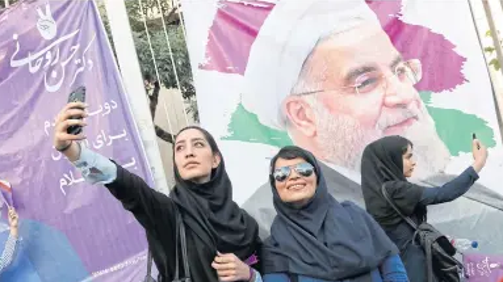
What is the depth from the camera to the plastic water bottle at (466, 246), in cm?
366.0
